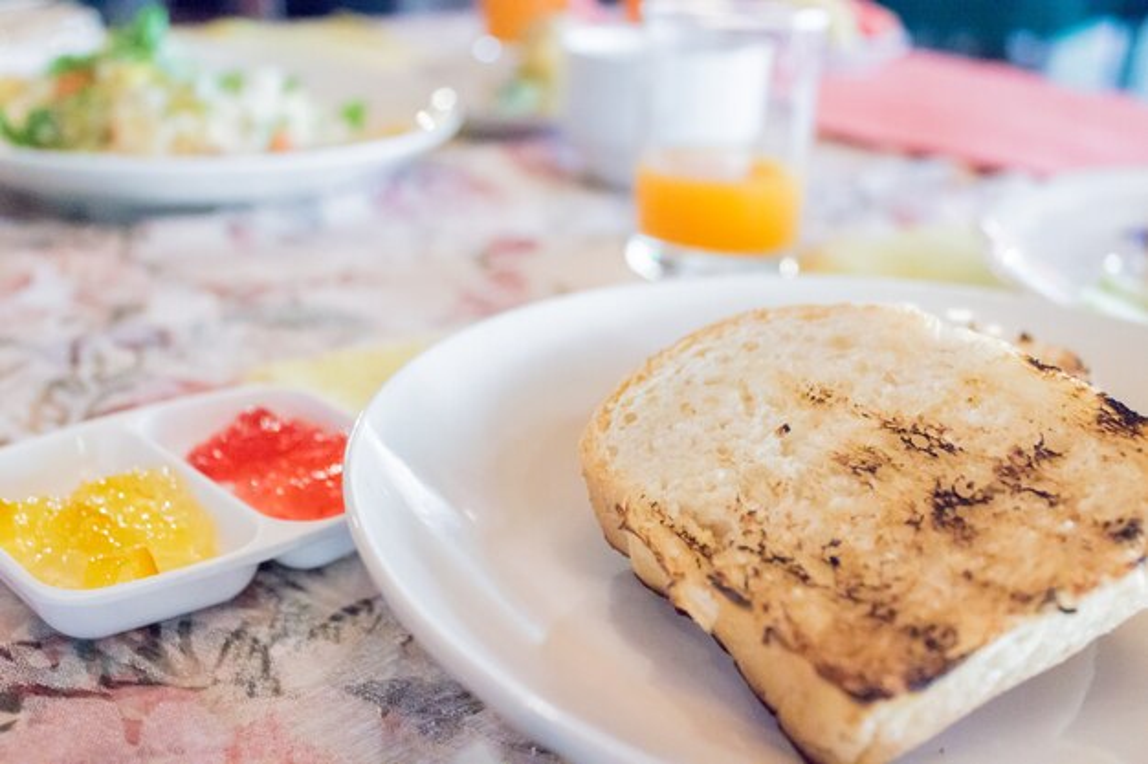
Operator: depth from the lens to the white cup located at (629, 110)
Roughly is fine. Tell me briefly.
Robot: Approximately 688 mm.
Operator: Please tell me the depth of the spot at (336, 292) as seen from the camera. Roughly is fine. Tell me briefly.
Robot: About 576 mm from the camera.
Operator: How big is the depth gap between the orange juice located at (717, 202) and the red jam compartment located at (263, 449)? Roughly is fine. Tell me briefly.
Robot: 187 mm.
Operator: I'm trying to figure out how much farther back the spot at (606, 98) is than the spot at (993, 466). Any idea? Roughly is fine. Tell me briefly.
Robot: by 307 mm
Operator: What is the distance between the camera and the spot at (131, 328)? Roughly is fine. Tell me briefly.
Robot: Approximately 542 mm.
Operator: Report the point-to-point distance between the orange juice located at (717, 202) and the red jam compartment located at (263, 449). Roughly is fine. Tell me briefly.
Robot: Approximately 243 mm.
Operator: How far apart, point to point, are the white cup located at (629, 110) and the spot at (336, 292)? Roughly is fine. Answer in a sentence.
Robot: It comes to 170 mm.
